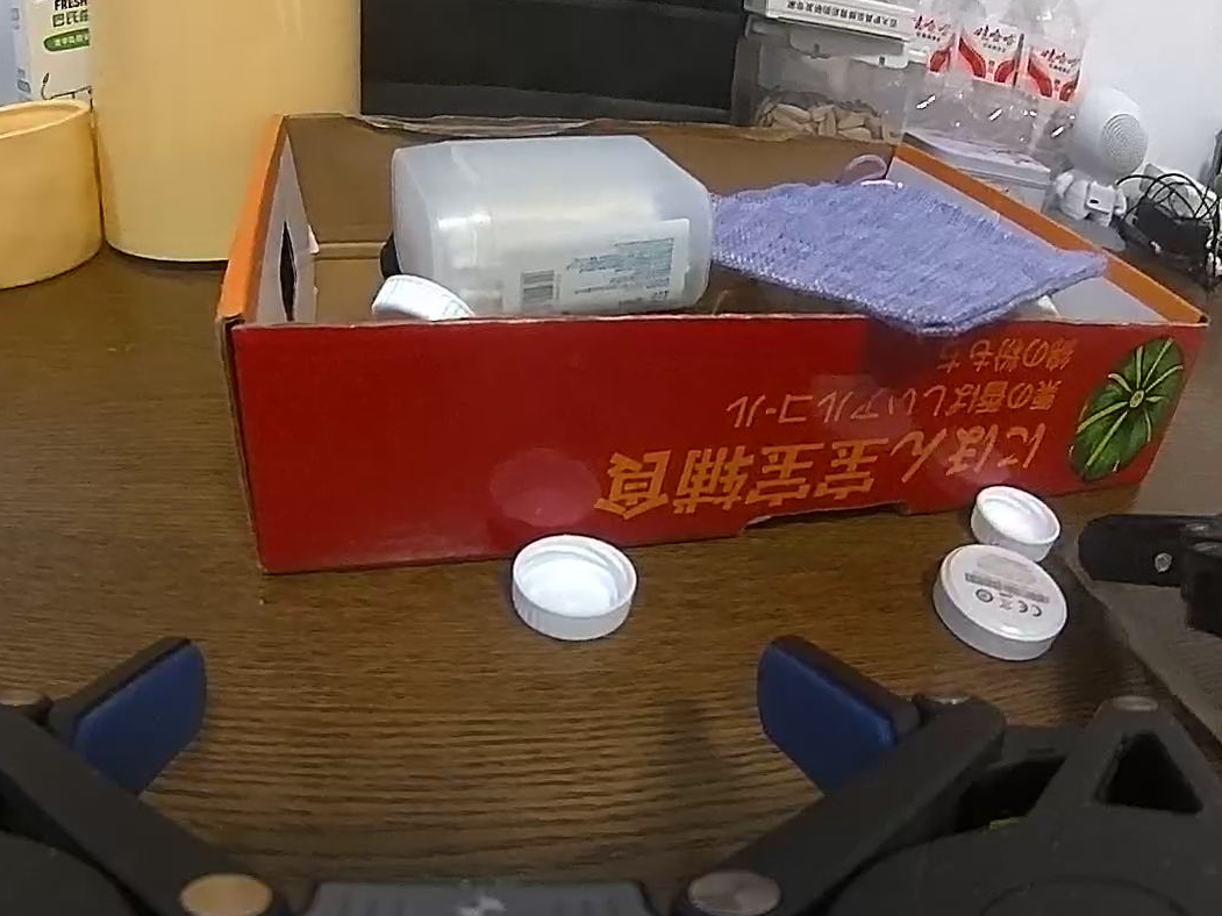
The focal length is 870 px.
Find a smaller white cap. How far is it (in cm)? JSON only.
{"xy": [576, 585], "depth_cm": 20.7}
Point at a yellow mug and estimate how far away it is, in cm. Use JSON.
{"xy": [7, 186], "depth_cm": 35.1}
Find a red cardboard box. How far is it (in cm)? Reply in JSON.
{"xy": [387, 443], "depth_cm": 19.9}
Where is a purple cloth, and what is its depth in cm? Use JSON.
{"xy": [924, 264], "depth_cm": 21.9}
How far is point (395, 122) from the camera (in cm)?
37.6
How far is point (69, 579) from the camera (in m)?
0.211
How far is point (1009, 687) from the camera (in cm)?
18.7
